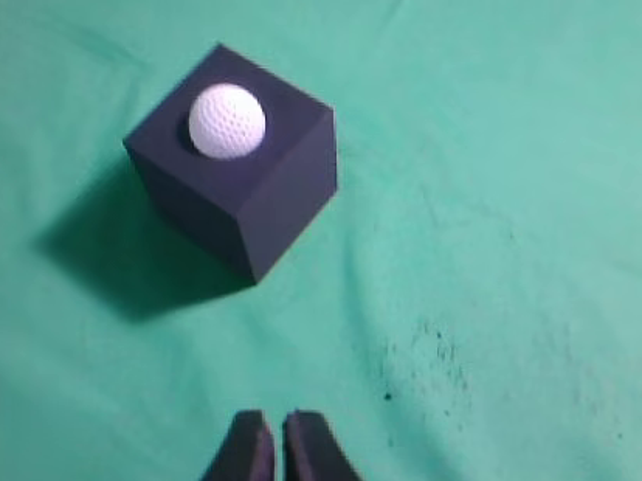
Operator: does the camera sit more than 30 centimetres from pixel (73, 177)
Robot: yes
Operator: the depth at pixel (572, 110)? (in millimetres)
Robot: Around 498 millimetres.
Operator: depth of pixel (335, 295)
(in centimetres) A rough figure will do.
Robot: It's about 44 centimetres away.
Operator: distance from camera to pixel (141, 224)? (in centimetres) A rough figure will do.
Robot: It's 48 centimetres away.
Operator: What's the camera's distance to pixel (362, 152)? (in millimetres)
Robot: 493 millimetres or so.
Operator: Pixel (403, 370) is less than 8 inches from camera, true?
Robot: no
